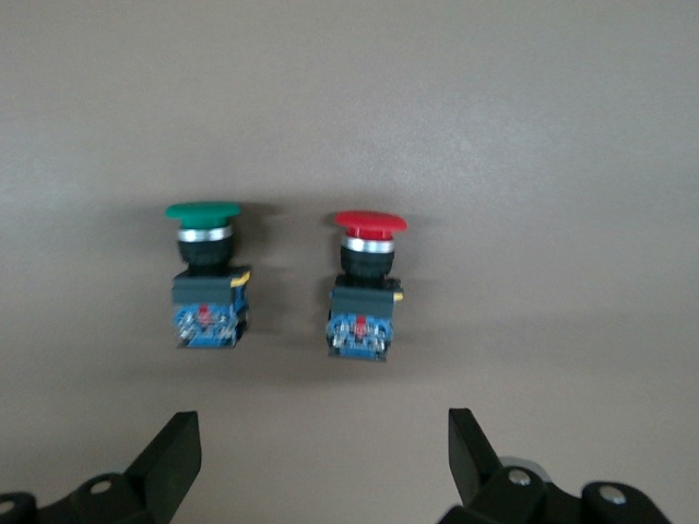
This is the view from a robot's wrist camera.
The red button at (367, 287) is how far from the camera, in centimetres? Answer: 22.9 centimetres
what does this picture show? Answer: Two mushroom-head push-button switches lie on a plain pale surface, with a black gripper's fingers at the bottom edge.
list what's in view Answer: A green push button, a red push button and two black gripper fingers on or above a plain grey surface.
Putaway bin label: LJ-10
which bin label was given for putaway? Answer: The putaway bin label is LJ-10.
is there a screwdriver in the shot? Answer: No, no screwdriver.
